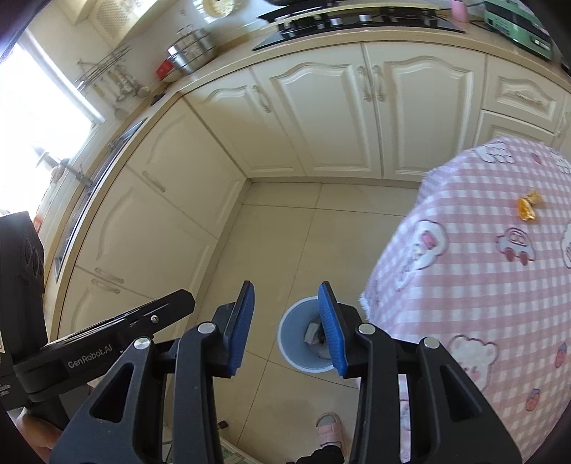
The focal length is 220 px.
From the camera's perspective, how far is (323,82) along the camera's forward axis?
2.044 ft

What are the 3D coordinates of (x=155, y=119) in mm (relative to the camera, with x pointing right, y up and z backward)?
(-546, 474, -719)

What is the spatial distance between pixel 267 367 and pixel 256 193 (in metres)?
0.999

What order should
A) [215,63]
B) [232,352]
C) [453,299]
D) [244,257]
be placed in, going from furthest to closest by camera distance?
[244,257] → [215,63] → [453,299] → [232,352]

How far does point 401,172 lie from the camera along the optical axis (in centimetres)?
88.7

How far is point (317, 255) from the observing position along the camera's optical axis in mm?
1021

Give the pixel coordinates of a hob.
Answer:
(357, 19)

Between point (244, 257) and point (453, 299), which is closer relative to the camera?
point (453, 299)

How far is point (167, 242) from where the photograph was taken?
0.886 metres

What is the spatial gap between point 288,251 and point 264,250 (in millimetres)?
134

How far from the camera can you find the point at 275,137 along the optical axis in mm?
956

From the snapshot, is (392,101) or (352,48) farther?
(392,101)

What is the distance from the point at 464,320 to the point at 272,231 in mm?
1069

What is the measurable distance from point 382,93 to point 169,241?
103.7 centimetres

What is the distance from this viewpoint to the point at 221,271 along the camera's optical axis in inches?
46.91

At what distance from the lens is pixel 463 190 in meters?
0.206

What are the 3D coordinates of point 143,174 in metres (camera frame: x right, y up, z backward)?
(-0.570, 0.233, -0.729)

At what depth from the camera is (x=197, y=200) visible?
1022mm
